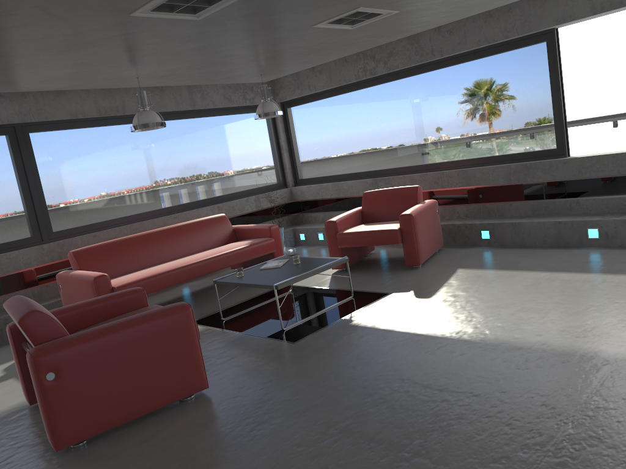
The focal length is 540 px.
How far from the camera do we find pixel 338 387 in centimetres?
357

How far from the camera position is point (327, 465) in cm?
272

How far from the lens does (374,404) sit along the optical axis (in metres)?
3.26

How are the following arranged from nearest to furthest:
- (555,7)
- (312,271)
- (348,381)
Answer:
(348,381) → (312,271) → (555,7)

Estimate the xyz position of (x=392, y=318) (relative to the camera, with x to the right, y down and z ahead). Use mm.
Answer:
(698, 735, 4741)

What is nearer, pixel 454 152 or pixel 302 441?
pixel 302 441

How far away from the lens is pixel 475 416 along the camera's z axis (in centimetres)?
293

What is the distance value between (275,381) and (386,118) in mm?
5331

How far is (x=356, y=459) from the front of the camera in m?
2.72

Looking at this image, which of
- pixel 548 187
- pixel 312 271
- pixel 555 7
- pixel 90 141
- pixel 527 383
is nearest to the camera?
pixel 527 383

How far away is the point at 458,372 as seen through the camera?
348 centimetres

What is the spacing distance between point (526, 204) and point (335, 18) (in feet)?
11.7

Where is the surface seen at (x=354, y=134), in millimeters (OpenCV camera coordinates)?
(658, -1593, 8642)

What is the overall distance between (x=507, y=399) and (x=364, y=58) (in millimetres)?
6044

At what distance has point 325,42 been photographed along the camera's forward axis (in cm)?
573

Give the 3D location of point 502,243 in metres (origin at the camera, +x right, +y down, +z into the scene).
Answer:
(2.35, 0.11, 6.71)

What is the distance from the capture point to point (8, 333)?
3966mm

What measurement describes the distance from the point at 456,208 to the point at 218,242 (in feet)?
10.9

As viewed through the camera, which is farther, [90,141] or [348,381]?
[90,141]

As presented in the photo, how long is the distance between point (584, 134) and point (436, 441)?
718 centimetres

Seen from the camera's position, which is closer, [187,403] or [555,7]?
[187,403]

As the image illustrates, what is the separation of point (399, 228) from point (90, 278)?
11.2 feet

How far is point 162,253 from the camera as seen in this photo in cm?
686
